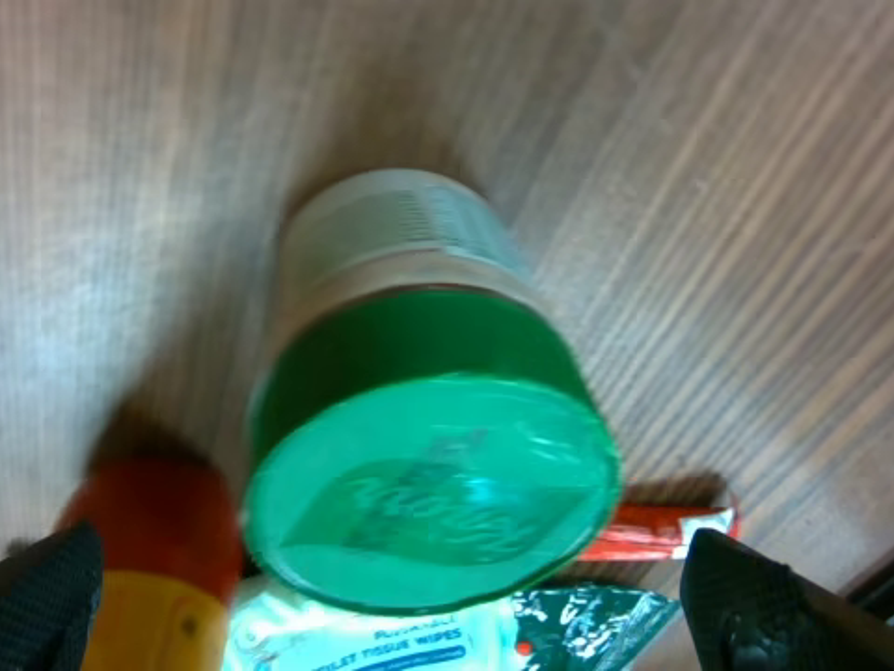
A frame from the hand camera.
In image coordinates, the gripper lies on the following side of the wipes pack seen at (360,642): right.
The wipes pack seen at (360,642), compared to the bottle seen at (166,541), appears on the right side in the image.
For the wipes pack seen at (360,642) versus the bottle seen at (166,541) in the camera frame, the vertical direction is down.
